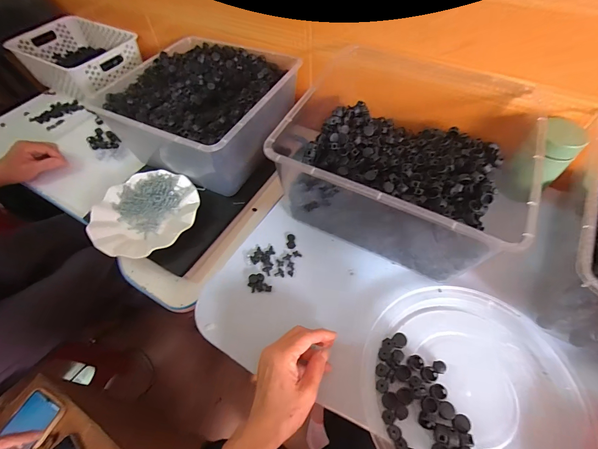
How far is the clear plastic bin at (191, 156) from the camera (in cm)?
61.2
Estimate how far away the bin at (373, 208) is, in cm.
45.3
